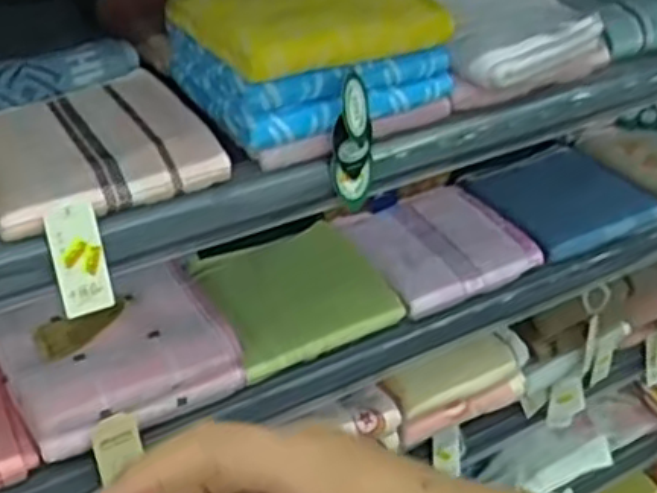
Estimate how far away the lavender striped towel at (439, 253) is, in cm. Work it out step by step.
Edge pixels: (337, 223), (542, 263)
Real size ≈ 24.3 cm
Apparent size = √((542 − 337)² + (263 − 223)²) = 209 px
Focal length ≈ 860 px
Depth = focal length × real size ÷ apparent size = 860 × 24.3 ÷ 209 = 100.0 cm
